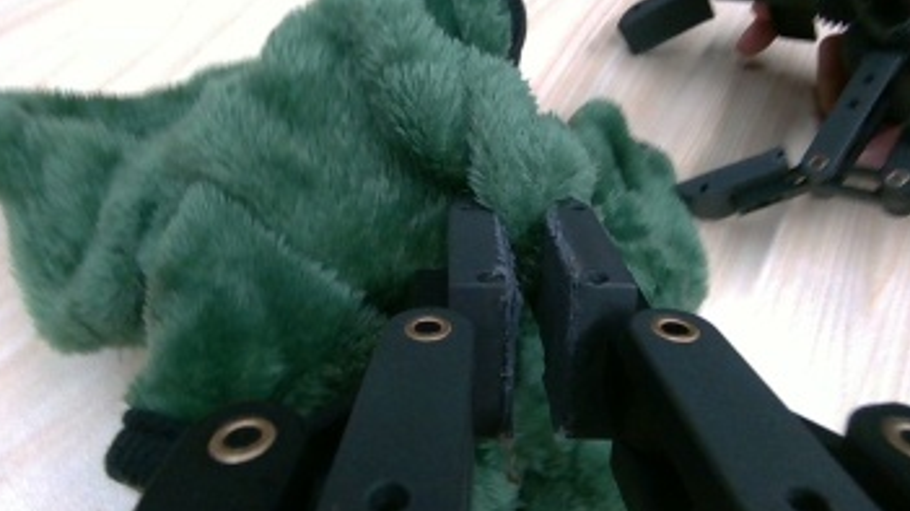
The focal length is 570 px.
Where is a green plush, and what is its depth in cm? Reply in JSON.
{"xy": [224, 201], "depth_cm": 9.4}
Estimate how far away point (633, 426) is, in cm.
6.9
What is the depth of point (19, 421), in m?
0.149
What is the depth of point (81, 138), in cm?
14.2
